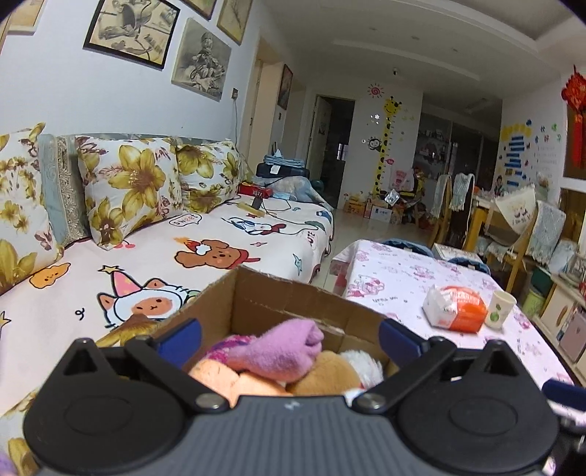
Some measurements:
**the camera and the spot at <116, 306> less than 70 cm apart?**
Yes

**Which has more distance from the camera: the spot at <456, 313> or the spot at <241, 240>?**
The spot at <241, 240>

**Could you tell me how far apart the spot at <241, 240> and the spot at <116, 306> really are?**
56.8 cm

**Compute the depth of the spot at <300, 365> in camera coordinates.**
18.1 cm

**What depth would a depth sensor at the camera report for the spot at <478, 181>?**
381.4 cm

**Pick the nearer of the spot at <429, 271> and the spot at <396, 127>.**
The spot at <429, 271>

